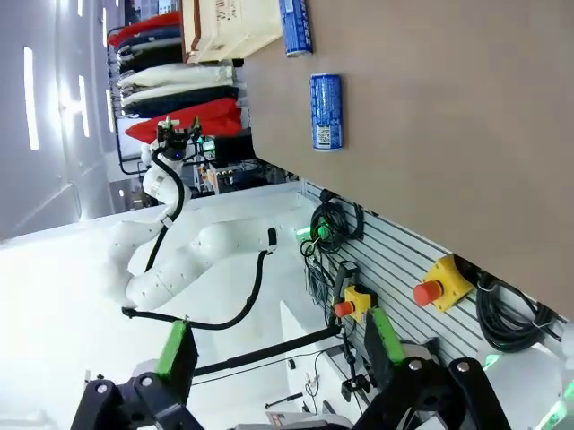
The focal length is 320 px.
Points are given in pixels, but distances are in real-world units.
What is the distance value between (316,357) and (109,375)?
1.76 metres

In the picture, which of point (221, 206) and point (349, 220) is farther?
point (221, 206)

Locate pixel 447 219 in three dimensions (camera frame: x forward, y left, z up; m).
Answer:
(0.363, -0.199, 0.002)

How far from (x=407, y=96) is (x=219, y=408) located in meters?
2.54

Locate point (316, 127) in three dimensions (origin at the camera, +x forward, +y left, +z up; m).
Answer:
(0.532, -0.051, 0.159)

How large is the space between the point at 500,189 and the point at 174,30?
2051 millimetres

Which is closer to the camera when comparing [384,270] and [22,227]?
[384,270]

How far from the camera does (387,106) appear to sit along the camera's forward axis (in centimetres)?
41.9

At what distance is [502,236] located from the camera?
287 mm

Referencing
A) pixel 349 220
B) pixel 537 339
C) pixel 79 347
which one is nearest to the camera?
pixel 537 339

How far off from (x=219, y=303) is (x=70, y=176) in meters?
3.14

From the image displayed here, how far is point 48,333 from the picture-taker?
1.69 metres

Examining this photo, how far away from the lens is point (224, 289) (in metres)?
2.08

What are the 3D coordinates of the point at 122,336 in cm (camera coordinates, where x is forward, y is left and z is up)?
(187.9, 110.3, -77.5)

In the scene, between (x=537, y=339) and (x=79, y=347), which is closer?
(x=537, y=339)

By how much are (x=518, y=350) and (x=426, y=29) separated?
0.46 m

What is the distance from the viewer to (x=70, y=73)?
3.83m

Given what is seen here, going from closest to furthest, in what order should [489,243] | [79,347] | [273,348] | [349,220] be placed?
[489,243], [273,348], [349,220], [79,347]

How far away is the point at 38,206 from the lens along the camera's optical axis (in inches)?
101.17

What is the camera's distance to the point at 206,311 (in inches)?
81.17

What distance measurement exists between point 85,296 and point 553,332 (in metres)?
2.21

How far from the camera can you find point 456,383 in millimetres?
93

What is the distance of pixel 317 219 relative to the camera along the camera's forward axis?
3.243 feet
